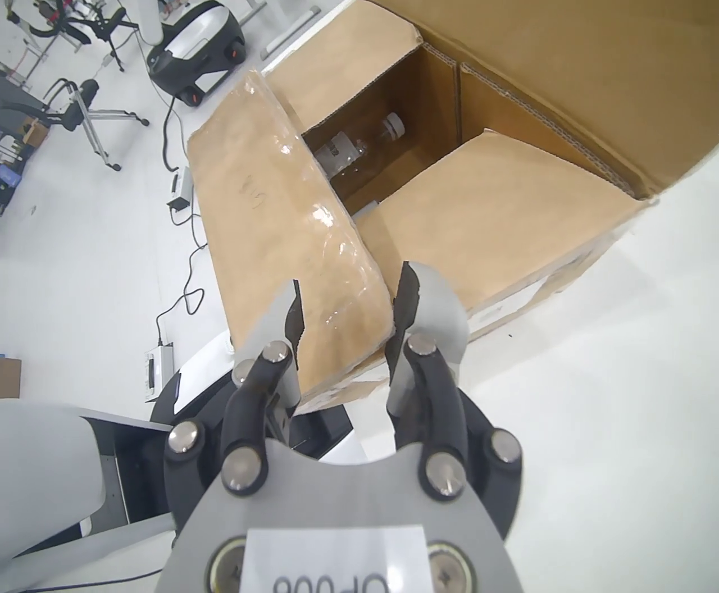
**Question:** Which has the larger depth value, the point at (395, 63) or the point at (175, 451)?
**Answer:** The farther one is the point at (395, 63).

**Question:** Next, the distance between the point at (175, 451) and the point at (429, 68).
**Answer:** The distance is about 28.0cm.

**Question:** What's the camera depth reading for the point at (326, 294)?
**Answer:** Depth: 15.4cm.

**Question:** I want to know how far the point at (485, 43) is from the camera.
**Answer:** 15.5cm.

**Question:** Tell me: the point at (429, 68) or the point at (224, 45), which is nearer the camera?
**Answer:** The nearer one is the point at (429, 68).

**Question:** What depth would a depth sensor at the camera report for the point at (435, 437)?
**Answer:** 6.2cm, roughly.

